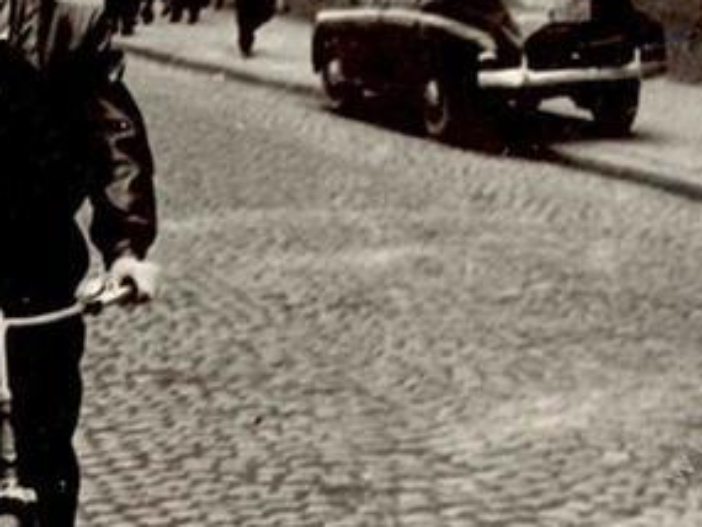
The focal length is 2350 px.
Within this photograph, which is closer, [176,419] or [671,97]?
[176,419]

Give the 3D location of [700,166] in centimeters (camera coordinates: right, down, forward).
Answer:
(242, -68, 1635)

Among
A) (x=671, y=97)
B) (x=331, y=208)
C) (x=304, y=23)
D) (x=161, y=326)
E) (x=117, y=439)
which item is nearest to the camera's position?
(x=117, y=439)

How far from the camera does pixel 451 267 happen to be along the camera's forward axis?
452 inches

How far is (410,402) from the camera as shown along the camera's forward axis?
8147 mm

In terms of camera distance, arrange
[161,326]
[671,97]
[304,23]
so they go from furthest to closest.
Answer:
1. [304,23]
2. [671,97]
3. [161,326]

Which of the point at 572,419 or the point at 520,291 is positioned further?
the point at 520,291

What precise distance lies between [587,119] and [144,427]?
1250 centimetres

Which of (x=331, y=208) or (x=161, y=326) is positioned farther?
(x=331, y=208)

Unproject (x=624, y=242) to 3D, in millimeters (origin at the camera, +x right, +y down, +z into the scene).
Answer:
(1481, -116, 12828)

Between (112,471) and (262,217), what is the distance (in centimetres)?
611

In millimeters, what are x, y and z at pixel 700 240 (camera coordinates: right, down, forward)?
(1941, -133, 13154)

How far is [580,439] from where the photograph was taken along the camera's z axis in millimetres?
7640

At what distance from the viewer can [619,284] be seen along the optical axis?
1115 cm

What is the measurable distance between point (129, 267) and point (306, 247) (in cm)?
769

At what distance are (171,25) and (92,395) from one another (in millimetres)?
23703

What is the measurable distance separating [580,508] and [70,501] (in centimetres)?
249

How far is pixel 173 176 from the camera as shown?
15.0 m

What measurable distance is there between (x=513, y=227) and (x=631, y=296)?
8.07ft

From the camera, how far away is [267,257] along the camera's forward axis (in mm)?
11577

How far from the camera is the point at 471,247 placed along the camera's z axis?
12281mm

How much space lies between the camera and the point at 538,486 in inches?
274

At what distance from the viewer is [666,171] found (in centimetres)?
1597
